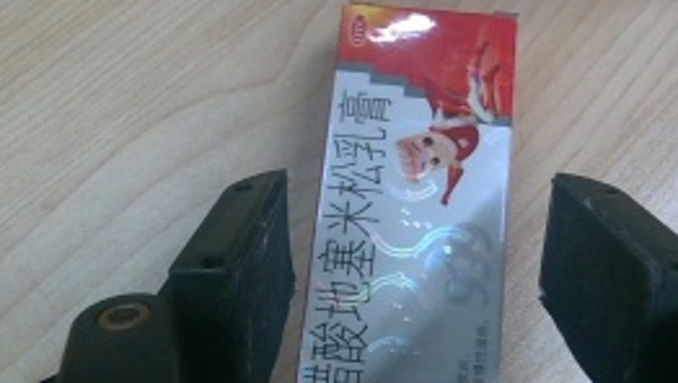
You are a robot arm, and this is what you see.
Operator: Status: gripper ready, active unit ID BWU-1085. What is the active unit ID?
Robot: The active unit ID is BWU-1085.
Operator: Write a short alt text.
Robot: A silver and red box with Chinese text lies on a wood-grain surface between black gripper jaws.
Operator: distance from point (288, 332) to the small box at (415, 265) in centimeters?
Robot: The distance is about 3.7 centimeters.
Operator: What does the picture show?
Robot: It shows a shiny silver and red package with large Chinese characters and a masked figure, lying on a light wood-grain surface between two dark gripper jaws.
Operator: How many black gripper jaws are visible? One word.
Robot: Two
